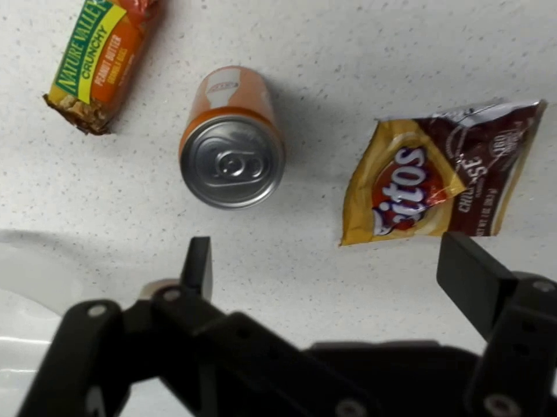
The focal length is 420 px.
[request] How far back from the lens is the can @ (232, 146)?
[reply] Somewhere near 7.8 inches.
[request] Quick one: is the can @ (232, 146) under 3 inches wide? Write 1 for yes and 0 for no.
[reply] 1
